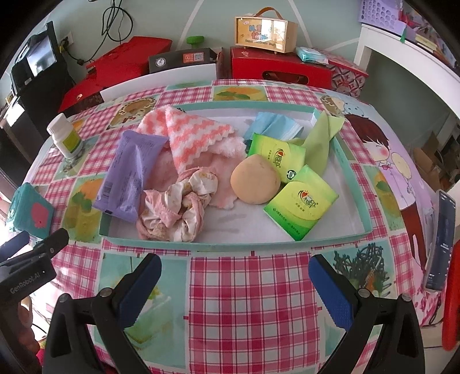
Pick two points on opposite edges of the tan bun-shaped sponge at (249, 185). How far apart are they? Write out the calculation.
Actual span ≈ 4.8 cm
Edge pixels: (236, 195), (273, 167)
Span in the image = √((273 - 236)² + (195 - 167)²) = 46 px
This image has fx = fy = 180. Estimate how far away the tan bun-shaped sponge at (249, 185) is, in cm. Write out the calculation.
Depth = focal length × actual span / span in the image = 180 × 4.8 / 46 = 18.8 cm
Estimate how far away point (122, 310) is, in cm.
5.5
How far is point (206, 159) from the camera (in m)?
0.192
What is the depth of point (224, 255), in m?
0.168
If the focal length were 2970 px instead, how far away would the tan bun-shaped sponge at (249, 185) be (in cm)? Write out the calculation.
Depth = focal length × actual span / span in the image = 2970 × 4.8 / 46 = 309.9 cm
